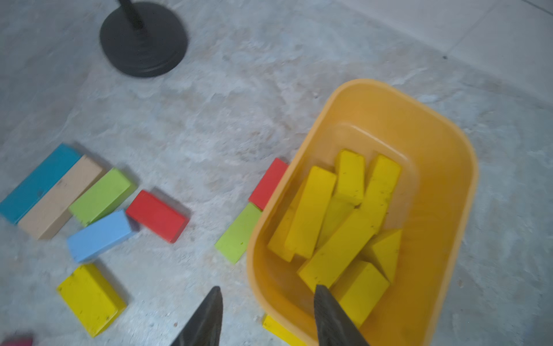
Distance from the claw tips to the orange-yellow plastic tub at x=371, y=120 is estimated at 24.0 cm.
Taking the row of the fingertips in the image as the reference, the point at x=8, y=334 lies below it.
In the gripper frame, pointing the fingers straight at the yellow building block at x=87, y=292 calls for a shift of 18.3 cm to the left and 9.0 cm down.
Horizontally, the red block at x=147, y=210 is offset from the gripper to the left.
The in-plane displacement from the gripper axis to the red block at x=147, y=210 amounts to 13.7 cm to the left and 3.5 cm down.
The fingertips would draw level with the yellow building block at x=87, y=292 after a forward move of 6.4 cm.
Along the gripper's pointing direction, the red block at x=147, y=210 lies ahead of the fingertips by 11.7 cm.
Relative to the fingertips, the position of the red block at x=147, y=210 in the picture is higher.
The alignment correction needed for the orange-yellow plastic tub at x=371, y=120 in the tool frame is 13.1 cm to the right and 4.2 cm up.
